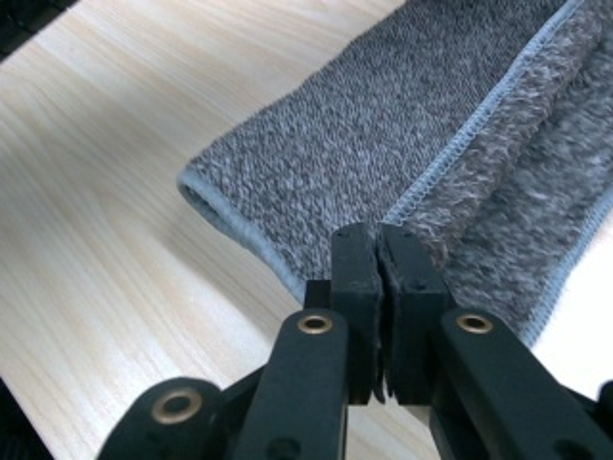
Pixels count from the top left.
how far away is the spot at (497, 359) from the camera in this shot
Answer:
About 60 millimetres.
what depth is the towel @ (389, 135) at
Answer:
About 179 millimetres.
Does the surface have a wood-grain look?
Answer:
Yes, the surface has a light wood-grain look.
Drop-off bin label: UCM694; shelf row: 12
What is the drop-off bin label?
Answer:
The drop-off bin label is UCM694.
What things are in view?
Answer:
A grey cloth with blue edging, a light wood-grain surface and a black gripper are in view.
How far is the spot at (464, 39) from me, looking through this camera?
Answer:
About 207 millimetres.
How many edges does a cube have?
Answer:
A cube has twelve edges.
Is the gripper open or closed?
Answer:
Closed, or nearly so
